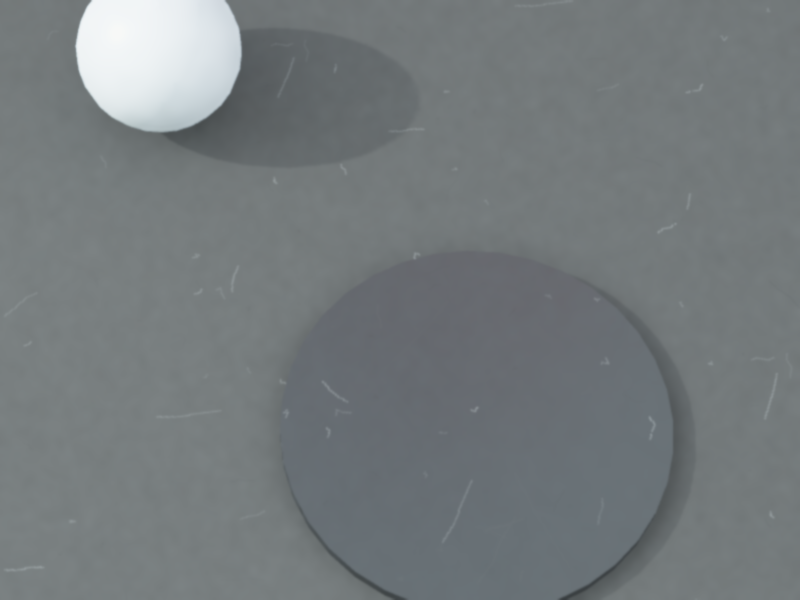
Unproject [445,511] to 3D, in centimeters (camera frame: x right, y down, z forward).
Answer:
(1.1, 5.2, 55.8)

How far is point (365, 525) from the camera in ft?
1.824

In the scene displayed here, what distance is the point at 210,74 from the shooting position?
58.2 centimetres

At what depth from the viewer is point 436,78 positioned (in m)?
0.619

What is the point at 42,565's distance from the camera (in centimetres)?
55.3

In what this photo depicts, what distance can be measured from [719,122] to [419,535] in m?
0.147

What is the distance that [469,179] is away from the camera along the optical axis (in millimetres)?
605

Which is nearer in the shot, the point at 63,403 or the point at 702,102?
the point at 63,403

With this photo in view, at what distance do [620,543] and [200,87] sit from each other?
0.516 feet

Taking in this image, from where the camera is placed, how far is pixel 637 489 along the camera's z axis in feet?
1.846

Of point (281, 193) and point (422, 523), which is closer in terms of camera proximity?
point (422, 523)

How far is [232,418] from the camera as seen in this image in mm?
572

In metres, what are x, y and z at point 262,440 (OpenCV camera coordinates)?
(-0.035, 0.035, 0.570)

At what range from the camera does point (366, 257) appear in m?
0.594

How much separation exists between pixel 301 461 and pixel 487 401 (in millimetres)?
50

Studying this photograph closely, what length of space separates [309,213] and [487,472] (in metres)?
0.088
